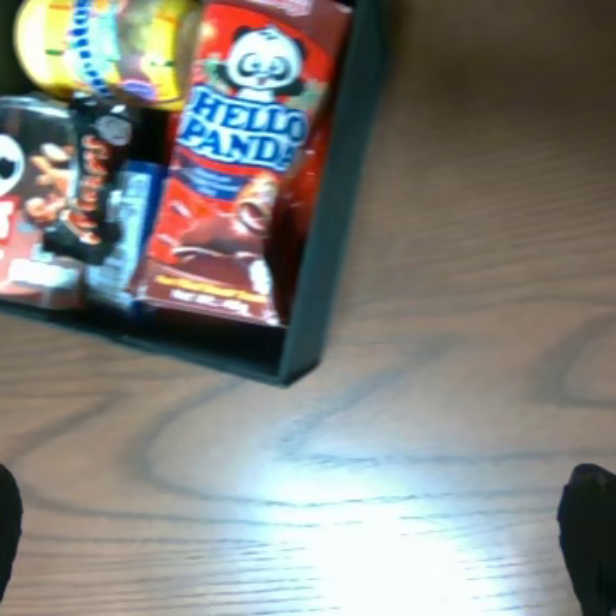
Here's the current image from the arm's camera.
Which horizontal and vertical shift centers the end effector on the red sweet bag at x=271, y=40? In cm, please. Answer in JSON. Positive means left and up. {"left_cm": 0.8, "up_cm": 7.6}
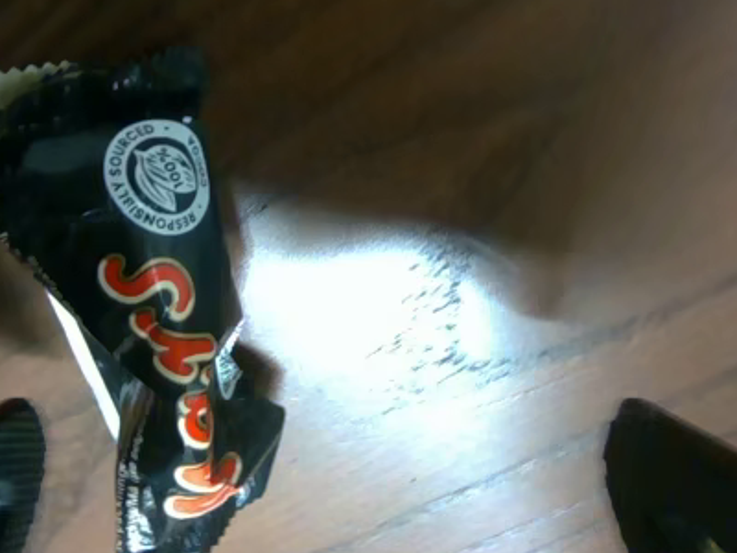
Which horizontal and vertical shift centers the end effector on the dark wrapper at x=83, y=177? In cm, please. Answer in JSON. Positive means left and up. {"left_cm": 3.0, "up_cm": 4.6}
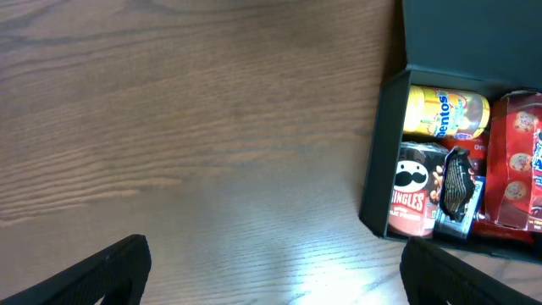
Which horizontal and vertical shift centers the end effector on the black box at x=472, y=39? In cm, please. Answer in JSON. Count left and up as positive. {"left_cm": -21.7, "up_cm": 5.2}
